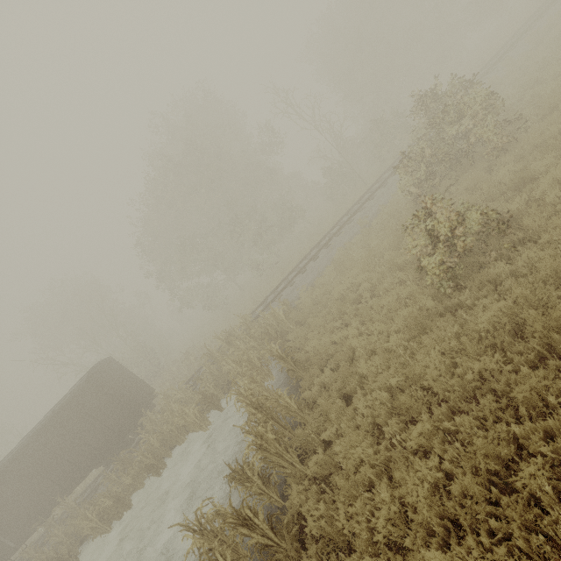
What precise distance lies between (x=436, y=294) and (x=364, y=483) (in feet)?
15.2

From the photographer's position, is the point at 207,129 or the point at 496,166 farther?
the point at 207,129

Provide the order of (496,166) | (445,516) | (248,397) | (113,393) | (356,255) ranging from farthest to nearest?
(113,393) → (356,255) → (496,166) → (248,397) → (445,516)

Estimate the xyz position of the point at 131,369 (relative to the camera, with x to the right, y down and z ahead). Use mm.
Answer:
(-12580, 7533, 23750)

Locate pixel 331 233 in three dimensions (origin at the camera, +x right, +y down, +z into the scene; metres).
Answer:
(3.33, -3.05, 18.22)

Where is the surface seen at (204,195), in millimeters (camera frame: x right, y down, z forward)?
(-6082, -6785, 22500)

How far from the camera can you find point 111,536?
12.7 meters

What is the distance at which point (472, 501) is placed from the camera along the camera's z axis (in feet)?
12.2

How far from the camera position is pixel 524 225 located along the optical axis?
6.41 meters

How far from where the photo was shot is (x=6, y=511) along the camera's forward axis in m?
14.8

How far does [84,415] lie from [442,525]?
17.3 metres

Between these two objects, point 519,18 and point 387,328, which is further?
point 519,18

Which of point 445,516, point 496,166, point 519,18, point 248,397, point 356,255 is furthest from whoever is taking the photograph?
point 519,18

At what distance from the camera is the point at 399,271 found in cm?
953

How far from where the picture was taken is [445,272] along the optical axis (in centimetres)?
696

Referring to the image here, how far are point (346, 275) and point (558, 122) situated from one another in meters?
8.11

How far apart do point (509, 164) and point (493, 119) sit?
205 centimetres

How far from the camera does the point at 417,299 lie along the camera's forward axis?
24.2 ft

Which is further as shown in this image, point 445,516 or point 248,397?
point 248,397

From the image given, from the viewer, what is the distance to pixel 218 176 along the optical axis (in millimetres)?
22219

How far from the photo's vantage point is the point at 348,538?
4.60m

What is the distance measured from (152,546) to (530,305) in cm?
1320
